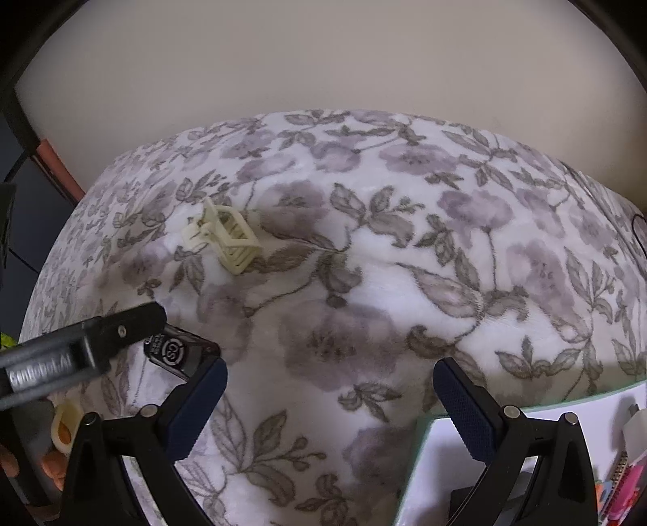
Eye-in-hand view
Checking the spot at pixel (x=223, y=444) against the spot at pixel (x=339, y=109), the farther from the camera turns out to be the spot at pixel (x=339, y=109).
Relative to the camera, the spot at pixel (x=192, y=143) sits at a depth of 325 millimeters.
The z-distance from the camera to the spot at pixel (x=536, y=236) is 153 millimeters.
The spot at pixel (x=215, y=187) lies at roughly 242 millimeters from the camera.
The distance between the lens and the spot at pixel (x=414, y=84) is 227 millimeters.
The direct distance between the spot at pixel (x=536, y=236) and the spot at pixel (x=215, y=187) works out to 321 millimeters.
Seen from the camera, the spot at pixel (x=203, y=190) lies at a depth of 244 millimeters.
